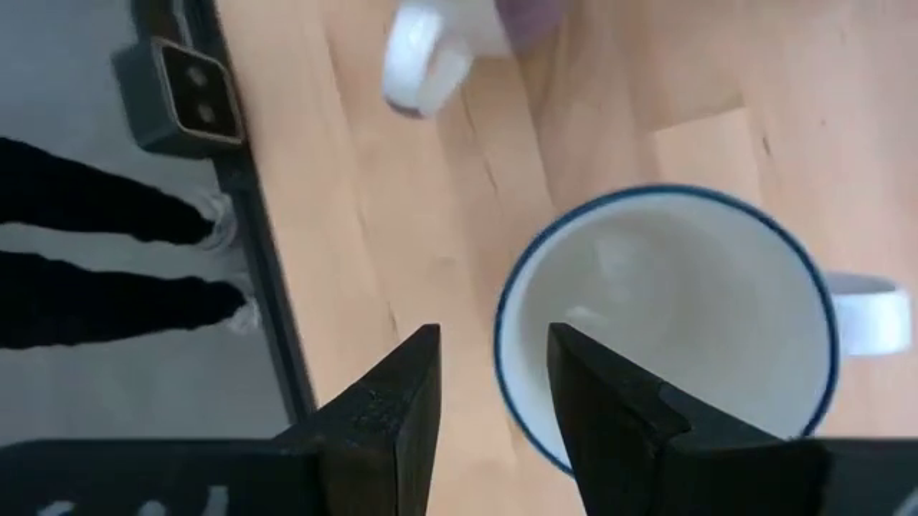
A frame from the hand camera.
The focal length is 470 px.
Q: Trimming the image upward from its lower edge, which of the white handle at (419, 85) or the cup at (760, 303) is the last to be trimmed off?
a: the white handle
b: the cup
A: a
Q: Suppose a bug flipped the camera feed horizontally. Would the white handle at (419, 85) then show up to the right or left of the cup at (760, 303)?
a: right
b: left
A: a
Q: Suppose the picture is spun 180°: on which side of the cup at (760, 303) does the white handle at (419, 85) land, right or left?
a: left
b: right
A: b
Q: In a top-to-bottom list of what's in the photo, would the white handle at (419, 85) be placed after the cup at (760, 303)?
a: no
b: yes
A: a
